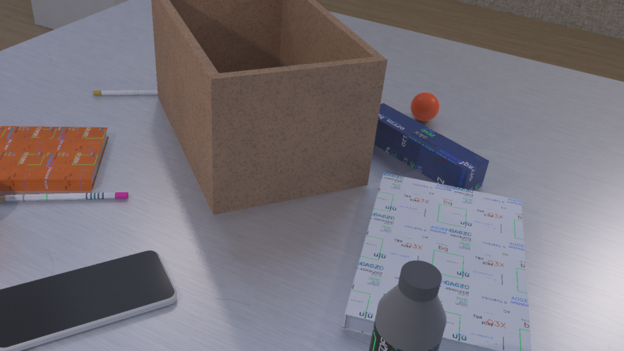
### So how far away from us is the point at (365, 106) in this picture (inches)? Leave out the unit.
27.7

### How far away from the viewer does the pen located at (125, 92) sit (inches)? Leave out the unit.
36.1

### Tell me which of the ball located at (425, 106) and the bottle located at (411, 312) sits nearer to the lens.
bottle

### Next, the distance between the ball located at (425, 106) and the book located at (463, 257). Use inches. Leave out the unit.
12.4

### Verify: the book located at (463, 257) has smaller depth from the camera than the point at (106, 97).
yes

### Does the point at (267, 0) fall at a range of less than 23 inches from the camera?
no

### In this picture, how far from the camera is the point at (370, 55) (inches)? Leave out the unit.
27.2

